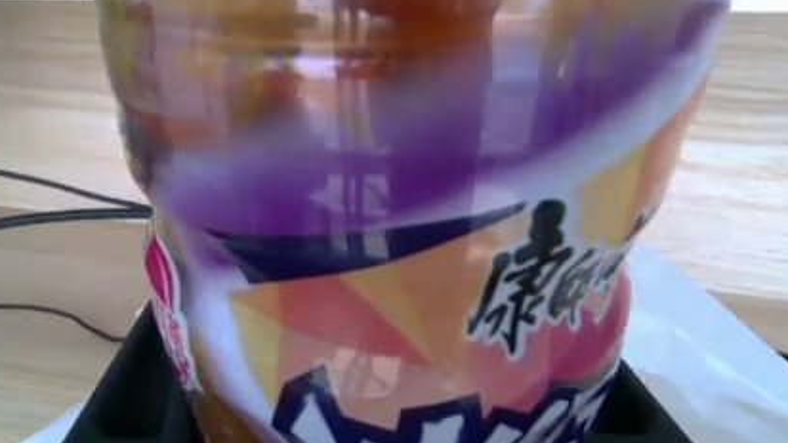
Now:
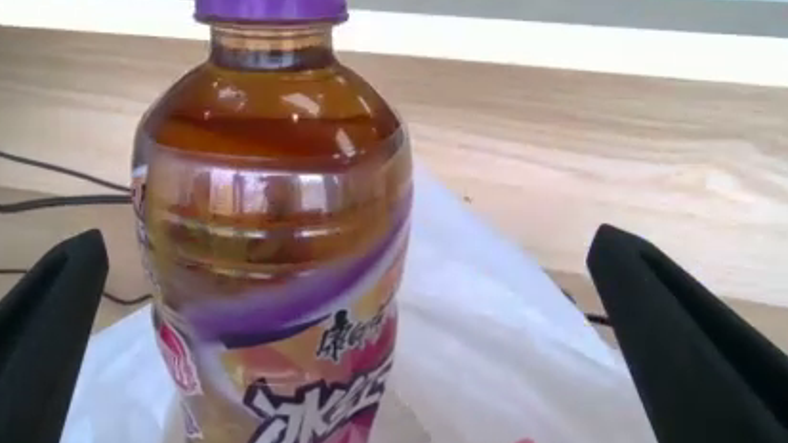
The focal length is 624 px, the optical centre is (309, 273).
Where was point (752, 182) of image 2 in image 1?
out of view
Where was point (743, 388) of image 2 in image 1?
on the gripper
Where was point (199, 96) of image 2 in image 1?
out of view
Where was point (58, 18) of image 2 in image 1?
out of view
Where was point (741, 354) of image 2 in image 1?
on the gripper
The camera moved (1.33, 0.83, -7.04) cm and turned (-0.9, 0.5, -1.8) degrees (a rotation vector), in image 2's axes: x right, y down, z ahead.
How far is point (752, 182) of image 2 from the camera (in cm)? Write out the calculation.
In image 1: out of view, so can't triangulate
Depth by eye ≈ 32.4 cm
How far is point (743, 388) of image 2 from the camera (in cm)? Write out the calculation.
In image 1: it moves with the camera, so can't triangulate
Depth by eye ≈ 8.2 cm
